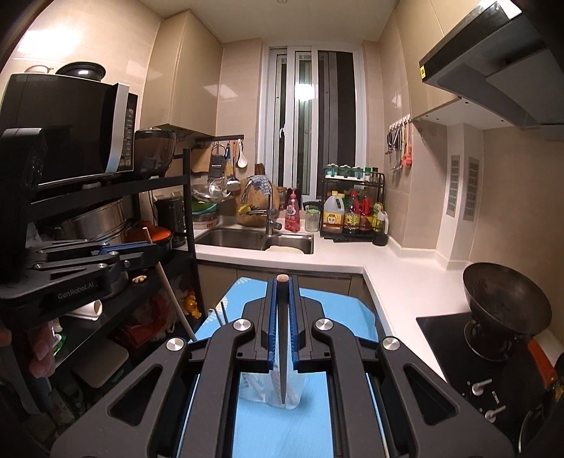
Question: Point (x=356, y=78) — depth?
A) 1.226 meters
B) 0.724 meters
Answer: A)

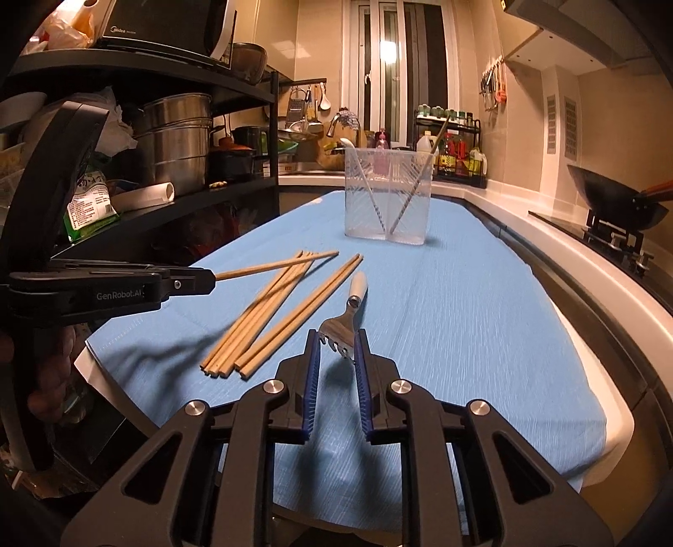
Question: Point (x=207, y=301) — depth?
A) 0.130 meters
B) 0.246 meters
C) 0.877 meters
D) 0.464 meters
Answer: B)

